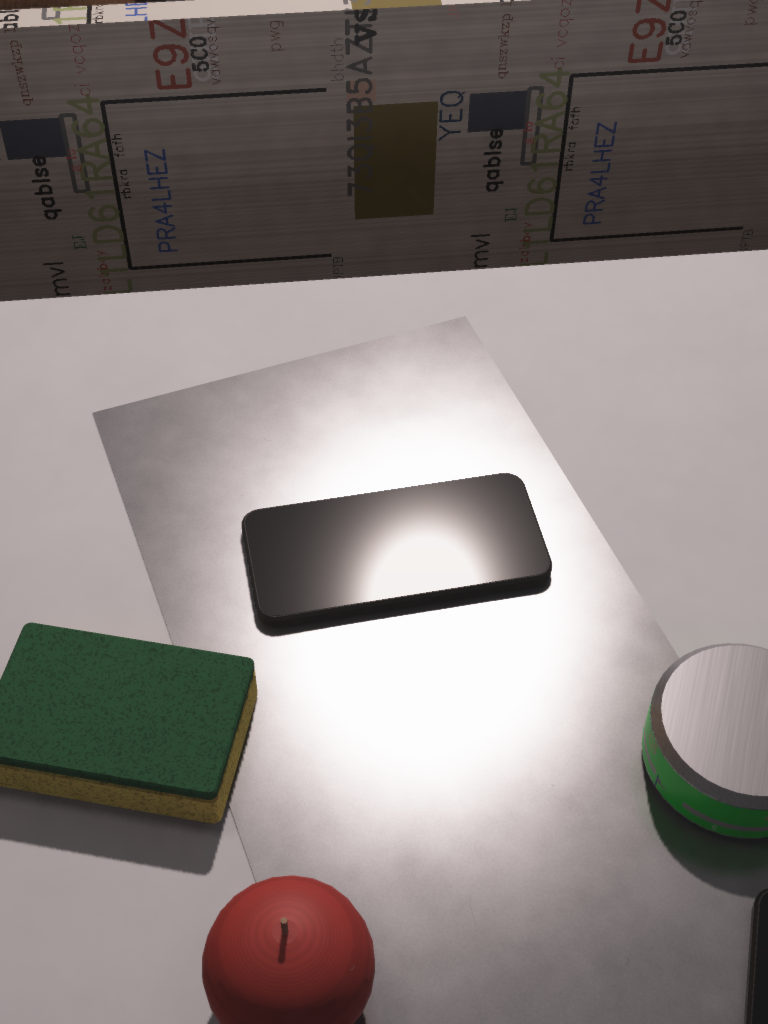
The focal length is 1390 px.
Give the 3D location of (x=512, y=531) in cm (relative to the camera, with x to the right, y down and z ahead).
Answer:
(6.6, 1.0, 71.4)

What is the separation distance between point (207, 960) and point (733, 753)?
0.239 meters

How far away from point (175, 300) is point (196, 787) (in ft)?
1.145

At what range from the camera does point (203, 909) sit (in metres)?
0.591

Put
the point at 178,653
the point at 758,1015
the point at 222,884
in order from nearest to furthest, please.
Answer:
1. the point at 758,1015
2. the point at 222,884
3. the point at 178,653

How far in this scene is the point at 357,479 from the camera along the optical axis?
2.452ft

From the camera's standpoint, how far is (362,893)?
59.6 centimetres

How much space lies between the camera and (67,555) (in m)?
0.714

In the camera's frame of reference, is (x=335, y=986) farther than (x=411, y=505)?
No

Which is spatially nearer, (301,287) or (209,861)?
(209,861)

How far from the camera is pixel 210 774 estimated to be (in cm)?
60.0

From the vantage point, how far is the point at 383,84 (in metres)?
0.874

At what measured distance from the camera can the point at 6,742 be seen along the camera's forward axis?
610 millimetres

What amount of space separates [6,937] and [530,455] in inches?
14.27

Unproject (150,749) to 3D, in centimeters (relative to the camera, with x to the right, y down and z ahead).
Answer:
(-10.2, 10.4, 60.8)

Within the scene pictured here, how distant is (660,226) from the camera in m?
0.986

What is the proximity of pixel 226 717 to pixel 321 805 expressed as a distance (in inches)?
2.29
